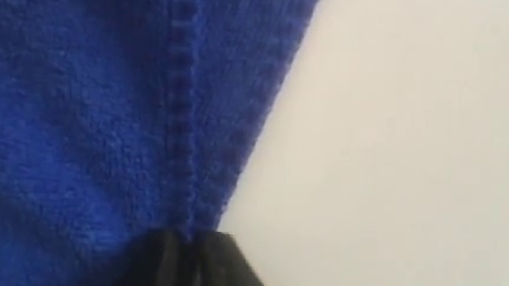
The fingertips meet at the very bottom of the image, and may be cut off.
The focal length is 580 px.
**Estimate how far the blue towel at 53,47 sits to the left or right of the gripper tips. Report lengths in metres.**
Left by 0.025 m

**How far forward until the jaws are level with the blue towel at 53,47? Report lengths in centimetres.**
Approx. 1.0 cm

